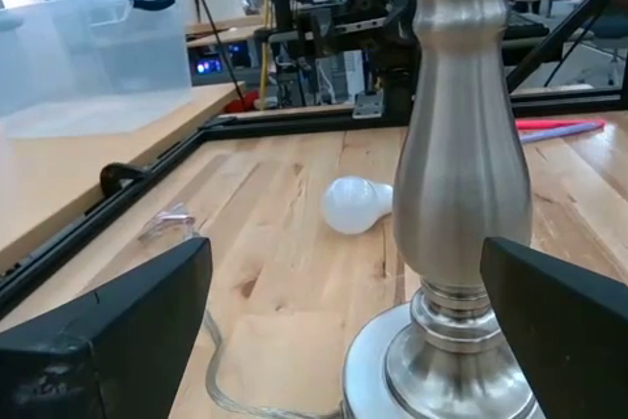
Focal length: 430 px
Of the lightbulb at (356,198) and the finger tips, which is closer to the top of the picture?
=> the lightbulb at (356,198)
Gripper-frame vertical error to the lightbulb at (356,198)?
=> down by 9.7 centimeters
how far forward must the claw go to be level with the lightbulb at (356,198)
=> 29.1 centimeters
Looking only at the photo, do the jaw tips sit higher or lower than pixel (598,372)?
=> higher
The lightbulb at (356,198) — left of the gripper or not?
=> no
